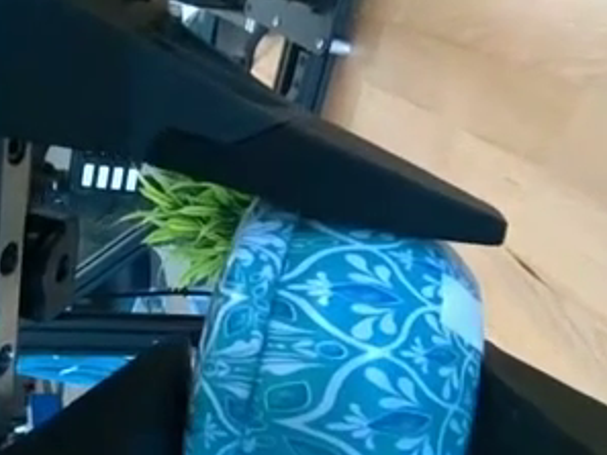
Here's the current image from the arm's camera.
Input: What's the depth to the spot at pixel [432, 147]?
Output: 45.7 cm
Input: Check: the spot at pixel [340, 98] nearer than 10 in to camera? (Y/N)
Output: N
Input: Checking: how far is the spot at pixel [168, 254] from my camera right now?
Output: 53.3 cm
